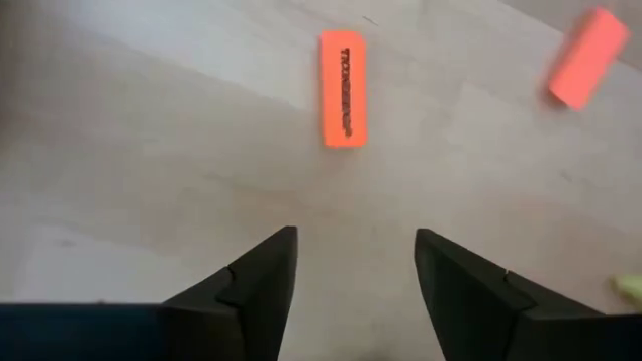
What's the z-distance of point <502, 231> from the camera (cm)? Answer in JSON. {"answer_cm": 20.4}
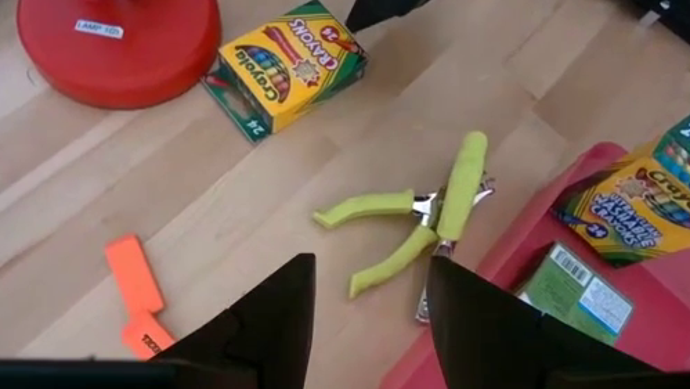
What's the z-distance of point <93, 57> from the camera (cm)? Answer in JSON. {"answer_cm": 31.6}
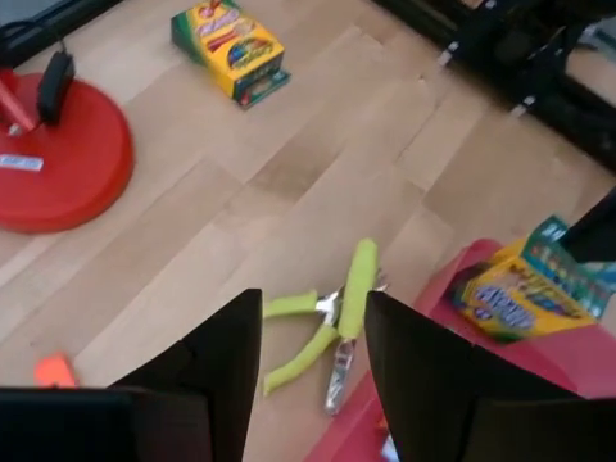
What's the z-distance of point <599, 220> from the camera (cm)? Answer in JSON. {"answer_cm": 27.6}
